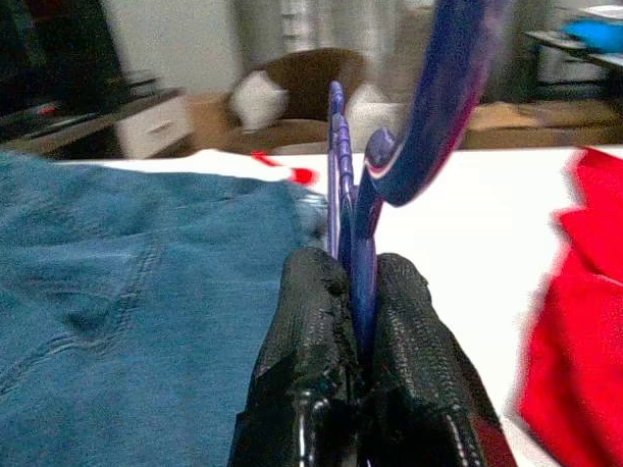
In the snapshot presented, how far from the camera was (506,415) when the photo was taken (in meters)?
0.222

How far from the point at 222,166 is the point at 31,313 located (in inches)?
12.78

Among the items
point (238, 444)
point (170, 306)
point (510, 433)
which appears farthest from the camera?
point (170, 306)

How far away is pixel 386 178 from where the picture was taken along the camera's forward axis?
0.058 m

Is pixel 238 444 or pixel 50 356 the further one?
pixel 50 356

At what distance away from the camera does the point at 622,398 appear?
0.197 meters

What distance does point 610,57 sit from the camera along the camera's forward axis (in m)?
1.000

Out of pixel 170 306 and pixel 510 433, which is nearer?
pixel 510 433

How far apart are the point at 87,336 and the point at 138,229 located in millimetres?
120

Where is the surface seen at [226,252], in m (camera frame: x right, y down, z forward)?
(-0.065, 0.015, 0.321)

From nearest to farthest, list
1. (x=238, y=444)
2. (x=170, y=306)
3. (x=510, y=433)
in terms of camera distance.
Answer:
1. (x=238, y=444)
2. (x=510, y=433)
3. (x=170, y=306)

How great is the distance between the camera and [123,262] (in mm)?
304

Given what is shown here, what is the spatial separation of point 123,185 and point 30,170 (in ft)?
0.242

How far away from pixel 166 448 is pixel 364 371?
0.186m

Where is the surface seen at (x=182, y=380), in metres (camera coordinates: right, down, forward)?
(-0.075, 0.086, 0.242)

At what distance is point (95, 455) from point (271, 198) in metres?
0.218

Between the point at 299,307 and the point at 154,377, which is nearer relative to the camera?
the point at 299,307

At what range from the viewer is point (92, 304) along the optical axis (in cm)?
27.9

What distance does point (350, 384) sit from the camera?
0.199ft

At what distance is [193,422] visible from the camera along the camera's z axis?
0.224m

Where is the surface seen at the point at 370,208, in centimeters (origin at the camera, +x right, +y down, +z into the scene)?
(1.1, -0.5, 7.7)

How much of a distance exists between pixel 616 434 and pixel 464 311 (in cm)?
11.9

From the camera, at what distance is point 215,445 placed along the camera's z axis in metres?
0.217
